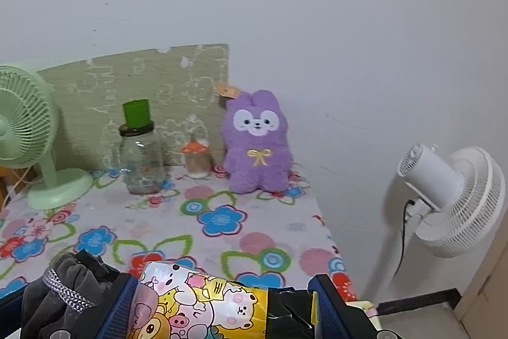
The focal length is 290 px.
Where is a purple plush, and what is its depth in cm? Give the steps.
Position in the image: (253, 129)
Edge pixels: (225, 144), (287, 139)
Size in pixels = √((287 - 225)² + (144 - 139)²) = 62 px
Actual size ≈ 12.3 cm
Distance from the camera = focal length × actual size / size in pixels = 290 × 12.3 / 62 = 57.5 cm
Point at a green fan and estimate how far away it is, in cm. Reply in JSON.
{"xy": [13, 118], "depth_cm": 40.8}
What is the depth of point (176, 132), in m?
0.664
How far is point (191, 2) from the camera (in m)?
0.509
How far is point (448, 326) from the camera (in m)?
0.961
